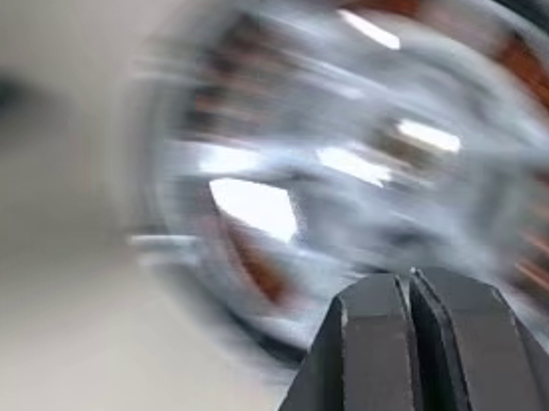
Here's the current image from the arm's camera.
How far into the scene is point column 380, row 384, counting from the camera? 7.1 centimeters
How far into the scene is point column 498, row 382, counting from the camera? 7.0 centimeters
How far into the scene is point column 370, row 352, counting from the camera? 7.5 centimeters
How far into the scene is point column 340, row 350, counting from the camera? 7.7 centimeters
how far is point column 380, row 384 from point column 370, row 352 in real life 0.4 centimeters
